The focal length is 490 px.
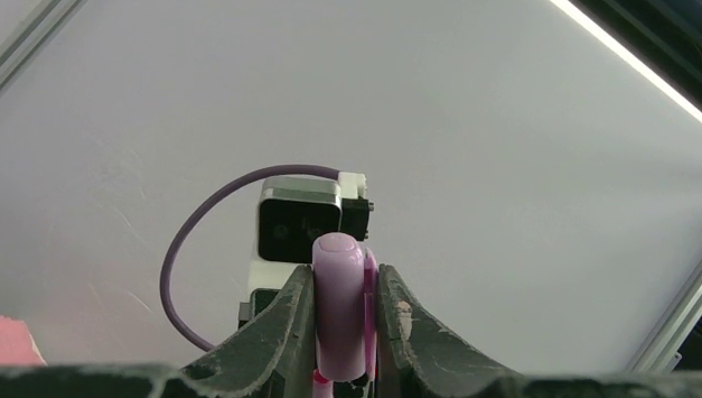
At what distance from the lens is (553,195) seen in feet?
2.503

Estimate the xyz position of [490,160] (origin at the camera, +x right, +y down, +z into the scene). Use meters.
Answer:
(0.219, -0.059, 0.758)

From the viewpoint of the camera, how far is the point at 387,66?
29.76 inches

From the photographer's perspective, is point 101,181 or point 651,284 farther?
point 651,284

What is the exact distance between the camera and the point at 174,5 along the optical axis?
739mm

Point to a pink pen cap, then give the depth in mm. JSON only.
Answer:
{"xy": [339, 322], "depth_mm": 138}

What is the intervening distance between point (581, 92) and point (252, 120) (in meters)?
0.524

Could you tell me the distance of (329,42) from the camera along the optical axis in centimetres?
75.2

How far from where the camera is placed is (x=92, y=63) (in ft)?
2.367

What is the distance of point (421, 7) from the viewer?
2.521 feet

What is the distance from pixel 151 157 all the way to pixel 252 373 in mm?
707

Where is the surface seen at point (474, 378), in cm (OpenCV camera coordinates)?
(1.7, 2.5, 6.7)

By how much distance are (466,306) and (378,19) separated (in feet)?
1.519

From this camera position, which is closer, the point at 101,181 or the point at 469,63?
the point at 101,181

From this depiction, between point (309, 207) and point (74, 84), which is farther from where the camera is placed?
point (74, 84)

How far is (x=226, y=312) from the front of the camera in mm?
700

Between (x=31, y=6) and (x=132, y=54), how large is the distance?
154mm

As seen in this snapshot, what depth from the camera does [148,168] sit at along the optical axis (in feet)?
2.341
